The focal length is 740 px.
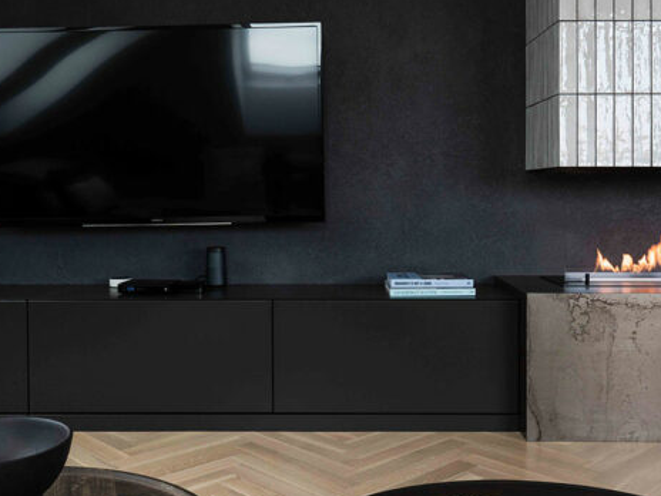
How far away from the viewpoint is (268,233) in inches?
120

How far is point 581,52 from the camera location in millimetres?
2588

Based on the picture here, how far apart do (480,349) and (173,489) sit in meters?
1.77

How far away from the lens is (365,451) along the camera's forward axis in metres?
2.48

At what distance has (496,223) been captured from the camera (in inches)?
119

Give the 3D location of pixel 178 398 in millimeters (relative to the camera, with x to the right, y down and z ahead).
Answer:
(-540, 531, 2670)

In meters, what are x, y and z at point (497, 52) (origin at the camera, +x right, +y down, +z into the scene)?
(0.68, -0.80, 2.99)

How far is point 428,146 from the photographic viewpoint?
9.89ft

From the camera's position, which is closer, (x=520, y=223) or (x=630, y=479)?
(x=630, y=479)

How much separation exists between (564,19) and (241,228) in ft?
4.78

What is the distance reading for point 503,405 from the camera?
268 cm

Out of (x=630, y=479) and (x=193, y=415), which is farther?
(x=193, y=415)

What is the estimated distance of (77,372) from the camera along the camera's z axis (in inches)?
105

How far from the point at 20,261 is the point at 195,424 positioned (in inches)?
41.6

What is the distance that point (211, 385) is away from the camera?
267 centimetres

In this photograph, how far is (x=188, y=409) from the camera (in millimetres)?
2675

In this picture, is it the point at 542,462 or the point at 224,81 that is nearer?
the point at 542,462

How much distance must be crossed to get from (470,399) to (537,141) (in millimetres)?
1002

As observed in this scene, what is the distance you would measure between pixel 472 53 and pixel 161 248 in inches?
59.0

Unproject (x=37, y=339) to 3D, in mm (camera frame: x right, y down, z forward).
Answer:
(-1045, 326, 2660)

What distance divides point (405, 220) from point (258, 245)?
61 centimetres
